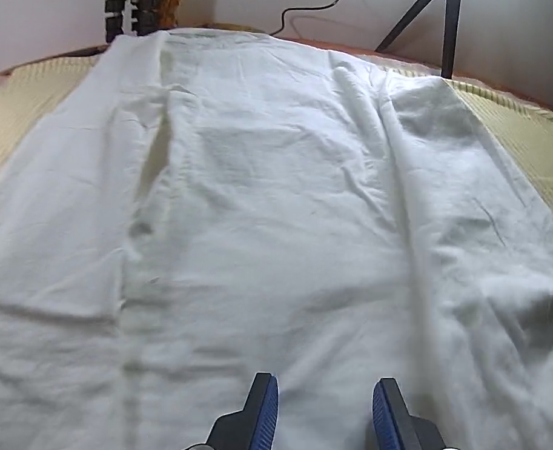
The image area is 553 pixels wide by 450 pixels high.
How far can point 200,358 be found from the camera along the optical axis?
0.411ft

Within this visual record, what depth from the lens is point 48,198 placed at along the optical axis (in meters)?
0.168

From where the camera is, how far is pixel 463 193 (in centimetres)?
21.5

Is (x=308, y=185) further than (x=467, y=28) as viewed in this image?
No

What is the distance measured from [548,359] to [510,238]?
8.2cm

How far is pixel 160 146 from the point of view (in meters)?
0.195

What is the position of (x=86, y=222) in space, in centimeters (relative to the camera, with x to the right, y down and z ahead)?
(-8.8, -0.4, 15.8)

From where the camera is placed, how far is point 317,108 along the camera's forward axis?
0.288 metres

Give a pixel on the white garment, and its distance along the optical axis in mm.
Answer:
(254,231), 176 mm

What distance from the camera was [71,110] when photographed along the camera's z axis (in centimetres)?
24.7

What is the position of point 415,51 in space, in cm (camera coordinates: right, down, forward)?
(20.5, -27.8, 51.1)

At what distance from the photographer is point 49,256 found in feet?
0.466

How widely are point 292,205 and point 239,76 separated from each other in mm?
185

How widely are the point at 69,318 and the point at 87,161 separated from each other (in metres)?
0.103

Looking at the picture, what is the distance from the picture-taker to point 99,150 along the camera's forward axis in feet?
0.658

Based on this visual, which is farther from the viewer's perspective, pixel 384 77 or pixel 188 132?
pixel 384 77

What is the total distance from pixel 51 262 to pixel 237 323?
0.282 feet

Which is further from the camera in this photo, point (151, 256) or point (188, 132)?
point (188, 132)
